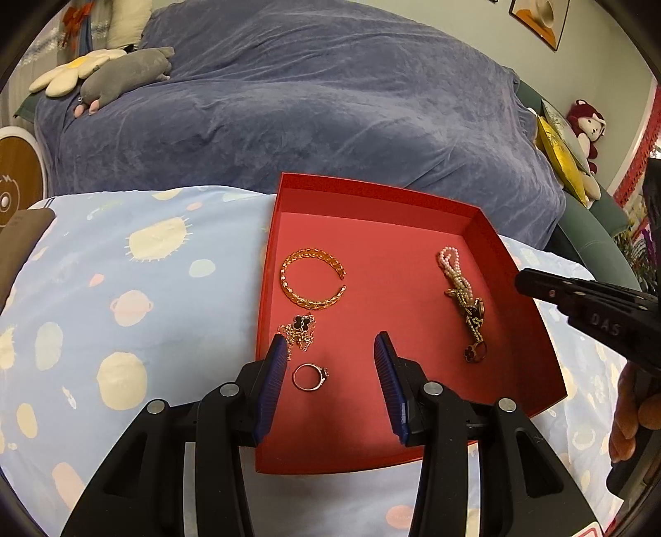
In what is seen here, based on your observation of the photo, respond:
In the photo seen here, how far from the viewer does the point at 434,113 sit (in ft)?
2.543

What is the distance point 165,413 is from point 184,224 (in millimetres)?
211

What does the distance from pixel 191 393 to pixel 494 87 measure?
1611mm

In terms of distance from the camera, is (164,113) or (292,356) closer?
(292,356)

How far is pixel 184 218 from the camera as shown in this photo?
22.8 centimetres

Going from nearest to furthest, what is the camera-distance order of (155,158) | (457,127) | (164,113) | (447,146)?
(164,113) < (155,158) < (447,146) < (457,127)

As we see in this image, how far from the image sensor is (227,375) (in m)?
0.154

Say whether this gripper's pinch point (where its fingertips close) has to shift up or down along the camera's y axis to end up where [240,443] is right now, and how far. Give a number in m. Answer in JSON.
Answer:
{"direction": "down", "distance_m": 0.017}

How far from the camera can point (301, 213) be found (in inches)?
10.47

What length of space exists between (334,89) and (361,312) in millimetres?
830

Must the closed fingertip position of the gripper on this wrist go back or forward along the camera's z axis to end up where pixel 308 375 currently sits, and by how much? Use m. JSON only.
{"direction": "forward", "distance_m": 0.037}

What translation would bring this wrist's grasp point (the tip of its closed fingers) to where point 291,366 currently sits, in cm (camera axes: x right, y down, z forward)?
(-2.8, 2.7, 3.9)

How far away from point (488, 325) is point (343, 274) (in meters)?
0.158

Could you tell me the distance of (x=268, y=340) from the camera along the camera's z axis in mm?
174

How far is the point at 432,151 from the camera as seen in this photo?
0.647 meters

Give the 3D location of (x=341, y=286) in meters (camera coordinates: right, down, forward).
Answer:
(0.008, 0.008, 0.220)

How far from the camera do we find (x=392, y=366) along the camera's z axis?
94mm

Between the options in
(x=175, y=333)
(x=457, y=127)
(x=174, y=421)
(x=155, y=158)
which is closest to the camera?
(x=174, y=421)

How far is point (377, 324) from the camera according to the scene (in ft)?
0.672

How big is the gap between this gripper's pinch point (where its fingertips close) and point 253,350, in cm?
6.9

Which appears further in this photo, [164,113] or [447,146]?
[447,146]

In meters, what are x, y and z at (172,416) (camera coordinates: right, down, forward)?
(-0.054, 0.047, 0.065)

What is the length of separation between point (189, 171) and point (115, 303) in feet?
2.002

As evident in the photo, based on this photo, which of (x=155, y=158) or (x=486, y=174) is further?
(x=486, y=174)

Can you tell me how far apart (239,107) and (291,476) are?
74.7cm

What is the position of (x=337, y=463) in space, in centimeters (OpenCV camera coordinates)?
(0.3, 11.8, 13.2)

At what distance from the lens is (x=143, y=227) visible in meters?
0.210
